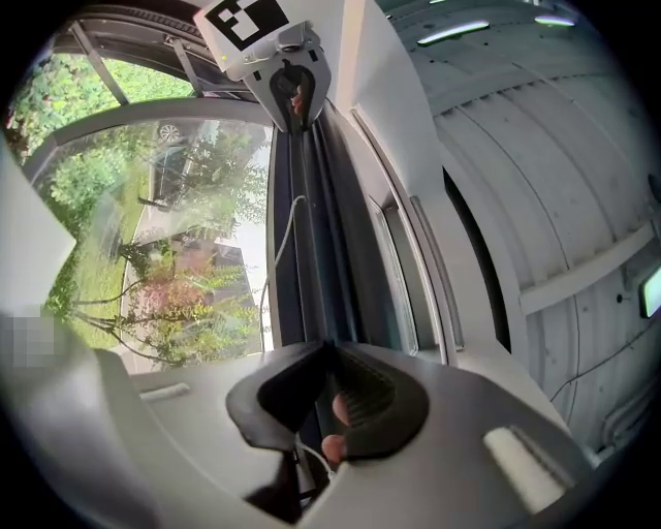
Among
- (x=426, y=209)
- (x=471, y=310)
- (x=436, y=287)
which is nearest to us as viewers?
(x=436, y=287)

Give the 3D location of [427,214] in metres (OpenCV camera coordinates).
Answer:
(0.492, -0.256, 0.699)

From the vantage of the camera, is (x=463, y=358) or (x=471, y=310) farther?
(x=471, y=310)

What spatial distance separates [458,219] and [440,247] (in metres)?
0.169

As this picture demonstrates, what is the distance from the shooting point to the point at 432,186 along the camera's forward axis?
2.147 ft

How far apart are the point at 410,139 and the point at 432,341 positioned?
0.815m

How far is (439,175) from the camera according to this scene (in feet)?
1.918

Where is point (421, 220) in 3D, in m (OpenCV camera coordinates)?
(0.453, -0.218, 0.692)

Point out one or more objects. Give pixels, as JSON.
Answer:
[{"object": "white cord", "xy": [277, 258]}, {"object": "bar", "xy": [309, 232]}]

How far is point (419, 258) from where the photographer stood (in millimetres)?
202

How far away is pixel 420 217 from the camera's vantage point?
27.38 inches

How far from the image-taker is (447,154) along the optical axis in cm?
73.9

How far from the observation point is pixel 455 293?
0.576 m

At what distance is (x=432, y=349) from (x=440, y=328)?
566 mm

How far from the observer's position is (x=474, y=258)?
551mm

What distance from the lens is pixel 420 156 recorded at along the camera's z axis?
48.0 cm

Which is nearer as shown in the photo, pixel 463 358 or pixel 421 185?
pixel 463 358

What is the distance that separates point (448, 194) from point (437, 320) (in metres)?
0.814
